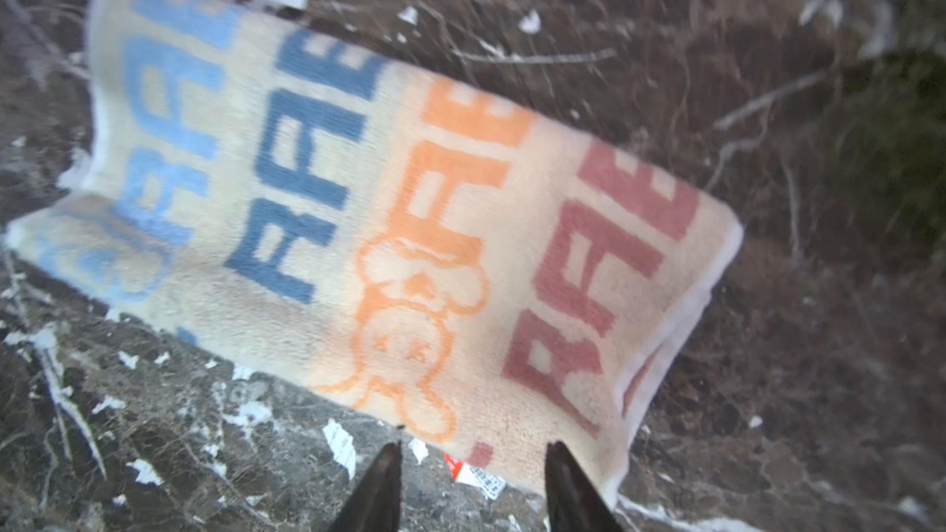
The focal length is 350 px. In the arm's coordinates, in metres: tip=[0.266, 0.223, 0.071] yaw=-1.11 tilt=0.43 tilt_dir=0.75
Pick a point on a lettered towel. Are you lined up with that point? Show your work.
Lettered towel: at (410, 247)
Spot straight below the gripper: (482, 387)
Gap right in the image ~ -0.029 m
Gap up in the image ~ 0.054 m
Image right, in the arm's axes = (cos(yaw), sin(yaw)) = (cos(-1.11), sin(-1.11)) = (0.445, -0.896)
Image up, in the arm's axes = (-sin(yaw), cos(yaw)) = (0.896, 0.445)
Move = gap right * image right + gap up * image up = -0.029 * (0.445, -0.896) + 0.054 * (0.896, 0.445) = (0.035, 0.050) m
Target = tip + move = (0.266, 0.223) + (0.035, 0.050) = (0.301, 0.273) m
Distance to move = sqrt(0.035**2 + 0.050**2) = 0.061 m
Lined up (within 0.02 m)? 0.061 >= 0.02, so no
